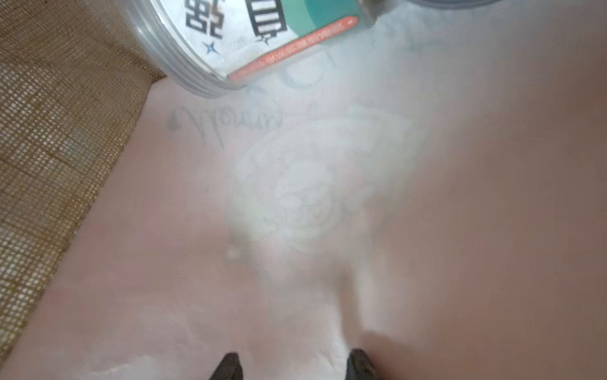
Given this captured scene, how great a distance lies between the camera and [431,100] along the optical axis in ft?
0.348

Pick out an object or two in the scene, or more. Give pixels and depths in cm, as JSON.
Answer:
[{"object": "labelled jar", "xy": [254, 16], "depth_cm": 9.8}]

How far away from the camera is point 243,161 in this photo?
0.135m

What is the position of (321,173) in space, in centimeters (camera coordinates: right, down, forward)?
(0.7, -0.6, 12.1)

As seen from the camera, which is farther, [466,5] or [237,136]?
[237,136]

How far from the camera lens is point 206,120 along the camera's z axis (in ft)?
0.476

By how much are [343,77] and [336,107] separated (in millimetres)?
12

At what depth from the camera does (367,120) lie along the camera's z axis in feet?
0.378

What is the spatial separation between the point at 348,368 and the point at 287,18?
10.8 centimetres

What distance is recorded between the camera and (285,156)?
0.417 ft

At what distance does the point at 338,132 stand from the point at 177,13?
7.0cm

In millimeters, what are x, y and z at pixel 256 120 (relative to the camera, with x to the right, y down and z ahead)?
(-22, -30, 135)

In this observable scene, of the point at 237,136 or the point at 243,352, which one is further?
the point at 237,136

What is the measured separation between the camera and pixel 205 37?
0.340 feet

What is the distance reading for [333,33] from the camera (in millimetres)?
101

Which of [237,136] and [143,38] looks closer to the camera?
[143,38]

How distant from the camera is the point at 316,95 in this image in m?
0.126
